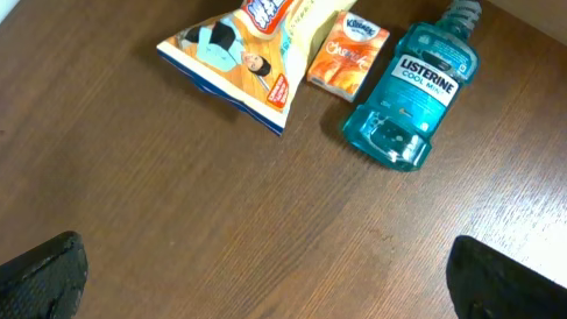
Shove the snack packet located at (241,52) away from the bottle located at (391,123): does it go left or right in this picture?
left

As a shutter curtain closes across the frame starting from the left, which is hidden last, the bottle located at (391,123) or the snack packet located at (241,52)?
the bottle

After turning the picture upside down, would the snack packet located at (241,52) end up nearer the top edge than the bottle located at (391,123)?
no

